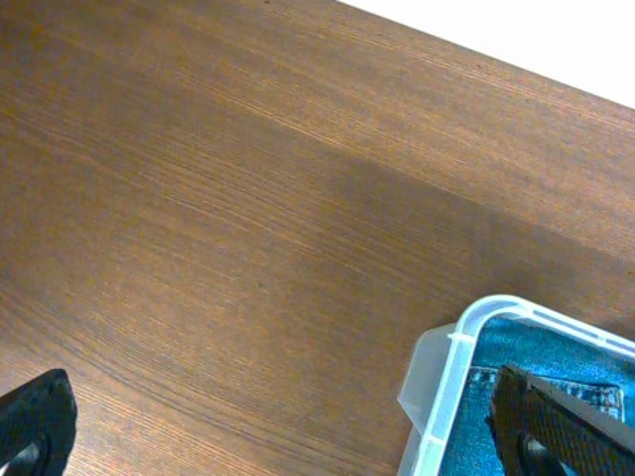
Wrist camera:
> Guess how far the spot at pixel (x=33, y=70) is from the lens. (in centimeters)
39.9
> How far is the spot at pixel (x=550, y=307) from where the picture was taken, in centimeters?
38.9
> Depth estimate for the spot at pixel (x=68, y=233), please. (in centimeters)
37.1
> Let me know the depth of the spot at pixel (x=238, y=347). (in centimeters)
36.4
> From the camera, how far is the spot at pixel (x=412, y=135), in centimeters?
41.2
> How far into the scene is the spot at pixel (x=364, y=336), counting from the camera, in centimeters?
37.3
